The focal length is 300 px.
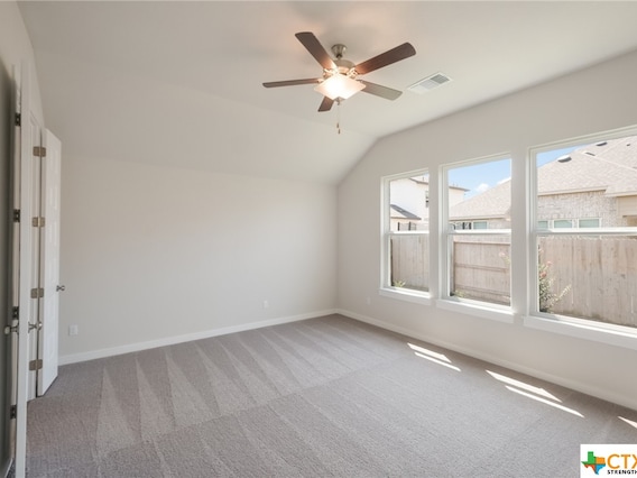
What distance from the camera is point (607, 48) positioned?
2544 mm

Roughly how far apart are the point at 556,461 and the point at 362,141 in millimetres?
4319

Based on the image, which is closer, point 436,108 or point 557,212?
point 557,212

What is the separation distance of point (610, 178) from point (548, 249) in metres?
0.83

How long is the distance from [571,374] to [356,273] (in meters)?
3.18

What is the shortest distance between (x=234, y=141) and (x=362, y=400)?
11.3ft

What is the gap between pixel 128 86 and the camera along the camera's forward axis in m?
3.13

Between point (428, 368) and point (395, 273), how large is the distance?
1834 millimetres

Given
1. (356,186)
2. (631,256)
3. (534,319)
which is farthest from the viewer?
(356,186)

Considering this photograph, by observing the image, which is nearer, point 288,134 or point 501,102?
point 501,102

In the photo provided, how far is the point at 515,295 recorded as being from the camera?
337cm

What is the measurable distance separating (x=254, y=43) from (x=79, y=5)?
1.17 metres

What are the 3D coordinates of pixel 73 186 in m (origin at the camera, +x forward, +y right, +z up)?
(3.60, -2.88, 0.61)

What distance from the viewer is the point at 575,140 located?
9.68ft

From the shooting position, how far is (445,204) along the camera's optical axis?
4.15 meters

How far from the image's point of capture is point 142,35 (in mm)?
2386

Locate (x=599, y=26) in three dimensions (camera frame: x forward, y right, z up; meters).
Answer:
(2.27, 2.11, 1.59)

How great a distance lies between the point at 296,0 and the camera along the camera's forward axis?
2.00 metres

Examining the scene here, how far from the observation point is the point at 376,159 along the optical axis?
5047 mm

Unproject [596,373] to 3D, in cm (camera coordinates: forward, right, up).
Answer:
(280, 257, -124)

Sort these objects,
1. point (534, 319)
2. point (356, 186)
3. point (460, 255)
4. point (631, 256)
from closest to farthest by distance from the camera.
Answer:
point (631, 256)
point (534, 319)
point (460, 255)
point (356, 186)

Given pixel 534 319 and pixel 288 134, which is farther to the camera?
pixel 288 134

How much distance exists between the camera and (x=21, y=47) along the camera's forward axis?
224 cm
